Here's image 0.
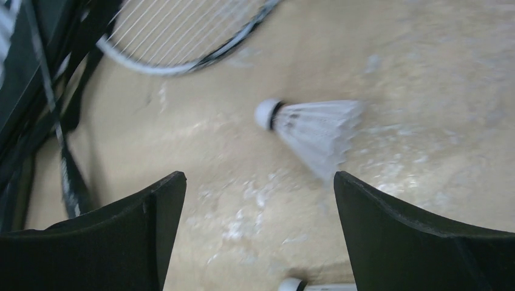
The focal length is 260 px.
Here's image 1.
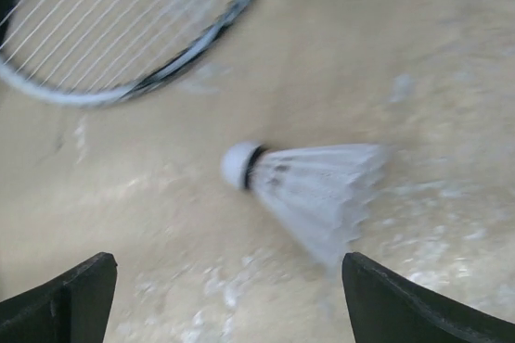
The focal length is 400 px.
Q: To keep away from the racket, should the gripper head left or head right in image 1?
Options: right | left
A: right
